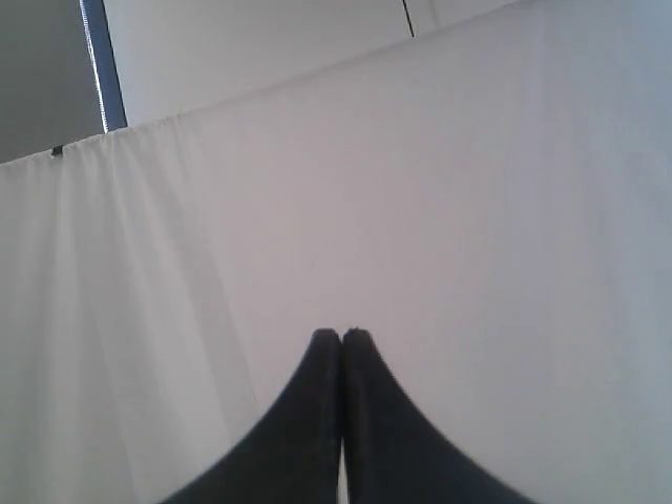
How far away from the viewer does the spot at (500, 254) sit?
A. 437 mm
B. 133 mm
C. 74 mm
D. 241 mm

A

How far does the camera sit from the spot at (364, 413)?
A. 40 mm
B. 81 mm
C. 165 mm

B

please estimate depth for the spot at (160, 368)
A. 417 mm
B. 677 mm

A

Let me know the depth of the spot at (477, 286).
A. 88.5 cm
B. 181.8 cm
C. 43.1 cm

C

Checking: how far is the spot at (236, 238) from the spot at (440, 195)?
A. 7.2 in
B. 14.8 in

A

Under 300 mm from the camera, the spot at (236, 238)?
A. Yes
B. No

B

